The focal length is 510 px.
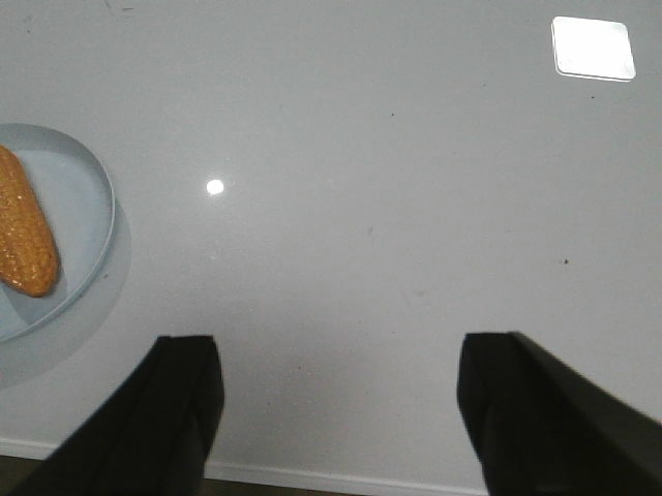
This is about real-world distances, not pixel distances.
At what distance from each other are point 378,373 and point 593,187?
0.24m

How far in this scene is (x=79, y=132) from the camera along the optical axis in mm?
429

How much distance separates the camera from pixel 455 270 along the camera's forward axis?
385 mm

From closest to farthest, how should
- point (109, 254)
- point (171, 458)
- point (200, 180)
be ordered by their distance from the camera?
point (171, 458) < point (109, 254) < point (200, 180)

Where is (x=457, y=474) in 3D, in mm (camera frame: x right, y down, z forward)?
(82, 151, 324)

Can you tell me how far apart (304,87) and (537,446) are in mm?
418

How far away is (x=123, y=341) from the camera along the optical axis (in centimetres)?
35.4

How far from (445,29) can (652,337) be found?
324 millimetres

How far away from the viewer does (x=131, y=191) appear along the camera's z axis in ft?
1.33

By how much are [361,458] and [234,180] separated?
22.8 centimetres

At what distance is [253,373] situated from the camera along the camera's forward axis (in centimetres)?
34.7

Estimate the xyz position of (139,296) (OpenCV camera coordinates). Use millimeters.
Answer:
(-136, 43, 369)

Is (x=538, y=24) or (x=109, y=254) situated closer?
(x=109, y=254)

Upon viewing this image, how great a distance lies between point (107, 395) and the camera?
338 millimetres

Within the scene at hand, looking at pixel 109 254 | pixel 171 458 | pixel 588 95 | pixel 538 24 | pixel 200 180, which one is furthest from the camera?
pixel 538 24

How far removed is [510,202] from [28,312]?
1.215 ft

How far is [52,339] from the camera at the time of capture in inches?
13.91

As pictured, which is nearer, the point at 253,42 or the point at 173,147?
the point at 173,147

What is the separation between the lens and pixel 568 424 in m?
0.08

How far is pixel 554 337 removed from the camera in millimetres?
365

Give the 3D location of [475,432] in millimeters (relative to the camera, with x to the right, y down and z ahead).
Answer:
(28, 38, 99)

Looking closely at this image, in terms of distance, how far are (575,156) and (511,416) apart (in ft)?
1.33

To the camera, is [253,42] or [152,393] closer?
[152,393]
